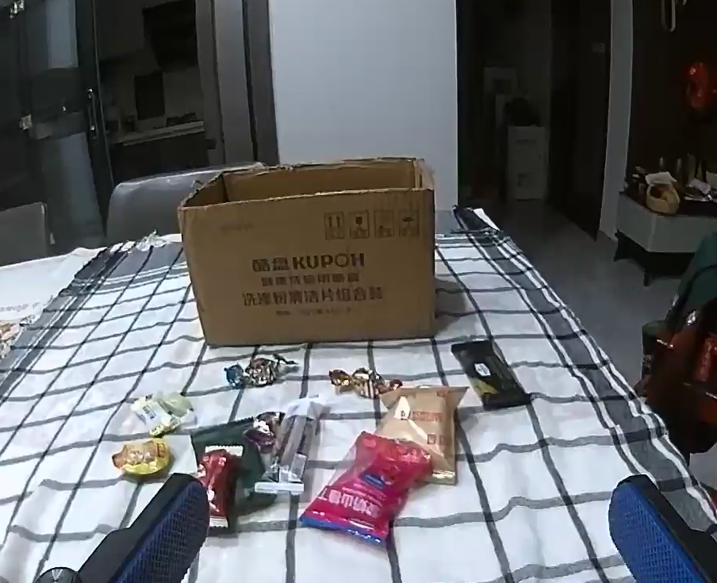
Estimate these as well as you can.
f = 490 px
Give an estimate of the distance between point [680, 481] and point [427, 520]. Measure in m.
Answer: Approximately 0.178 meters.
What's the distance from my viewpoint to point [281, 350]? Measure in m.
Answer: Approximately 0.475 meters.
Less than 8 meters from the camera: is that where point [529, 101] is? Yes or no?
Answer: Yes.
Estimate how far from the lens point [680, 481] is. Measure in m.
Answer: Approximately 0.262 meters.
Next, the distance between point [266, 558] and point [579, 21]. Measure in m.
Answer: Approximately 3.436 meters.
Which sits closer to the camera, point [383, 193] or point [266, 558], in this frame?
Answer: Point [266, 558].
